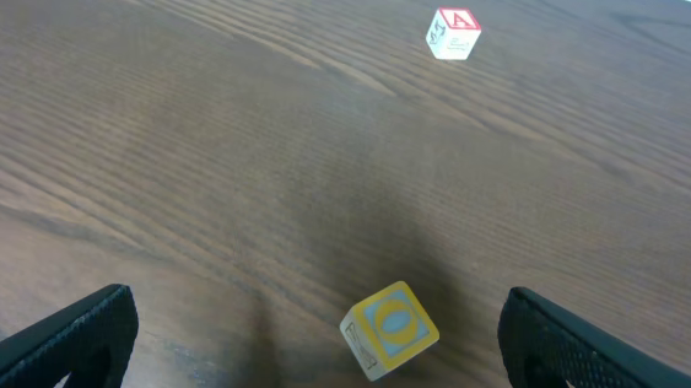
The lateral correction needed for the cube @ (389, 330) is to the right.
The forward distance from the fingertips along the gripper's axis to the cube @ (389, 330) is 0.05 m.
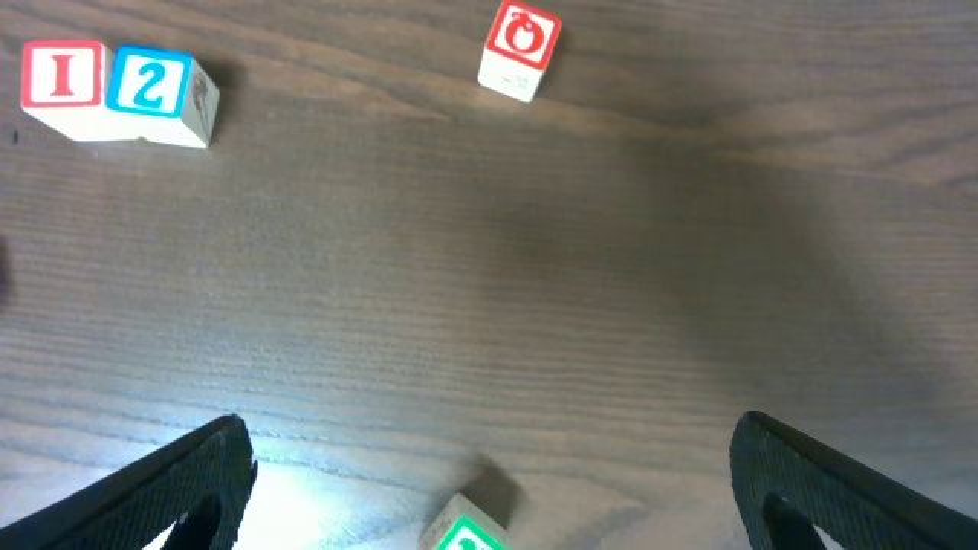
The lateral correction needed for the cube @ (524, 32) is to the right.
The forward distance from the fingertips along the gripper's axis to the cube @ (524, 32) is 0.18 m.
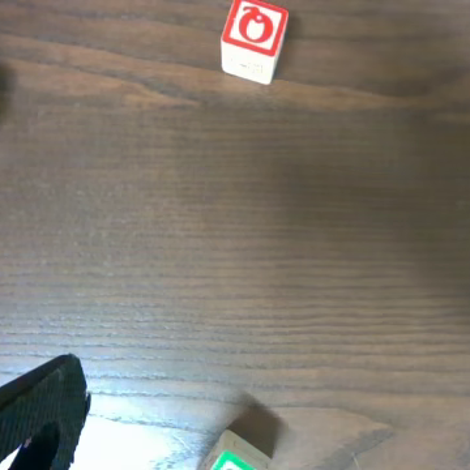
The lateral correction needed for the cube @ (255, 26) is to the left.
The forward distance from the fingertips along the gripper's axis to the cube @ (255, 26) is 0.17 m.
